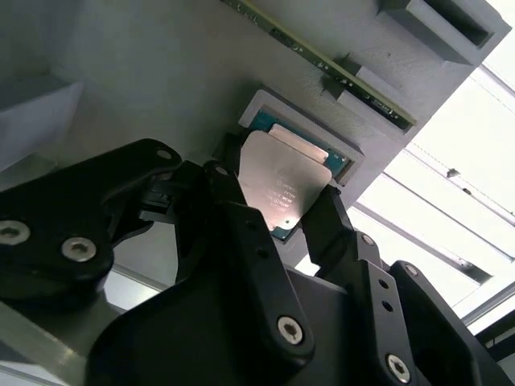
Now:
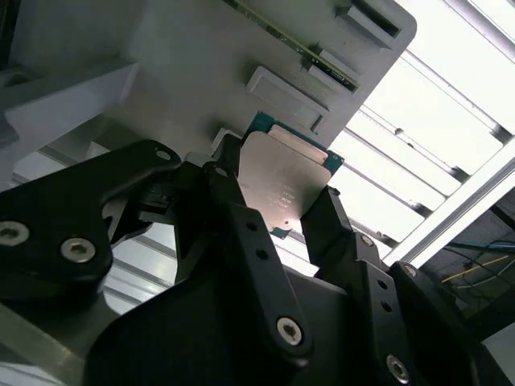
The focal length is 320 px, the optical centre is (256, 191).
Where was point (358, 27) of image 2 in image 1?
[416, 31]
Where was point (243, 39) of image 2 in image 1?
[236, 48]
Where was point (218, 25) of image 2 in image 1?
[197, 26]
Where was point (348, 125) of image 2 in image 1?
[386, 170]
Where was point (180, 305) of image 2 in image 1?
on the gripper
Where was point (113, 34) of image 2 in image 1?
[39, 40]
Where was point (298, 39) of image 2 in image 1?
[320, 47]
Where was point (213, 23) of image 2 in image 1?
[190, 23]
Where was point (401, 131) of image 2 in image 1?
[456, 173]
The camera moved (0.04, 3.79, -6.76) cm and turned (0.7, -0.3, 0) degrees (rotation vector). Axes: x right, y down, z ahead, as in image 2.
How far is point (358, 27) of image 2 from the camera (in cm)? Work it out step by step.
Same point in image 1: (416, 31)
Lens distortion: small
Corrected for the turn = (416, 31) rotated by (-0.7, 0.3, 0) degrees = (417, 35)
Shift in x = 417 - 358 = 59 px
Pixels from centre = 417 - 256 = 161 px
Depth = (focal length · move right - pixels from centre · move ahead) / shift = (320 · 0.04 - 161 · (-6.76)) / 59 = (12.8 - (-1088.36)) / 59 = 1101.16 / 59 = 18.7 cm
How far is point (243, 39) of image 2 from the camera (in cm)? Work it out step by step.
Same point in image 1: (236, 48)
Lens distortion: small
Corrected for the turn = (236, 48) rotated by (-0.7, 0.3, 0) degrees = (238, 53)
Shift in y = 53 - 39 = 14 px
Pixels from centre = 53 - 191 = -138 px
Depth = (focal length · move down - pixels from centre · move ahead) / shift = (320 · 3.79 - (-138) · (-6.76)) / 14 = (1212.8 - 932.88) / 14 = 279.92 / 14 = 20.0 cm
